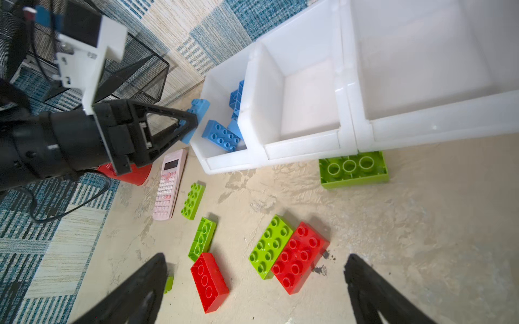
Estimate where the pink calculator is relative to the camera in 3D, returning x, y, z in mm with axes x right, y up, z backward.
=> (-197, -60, -415)
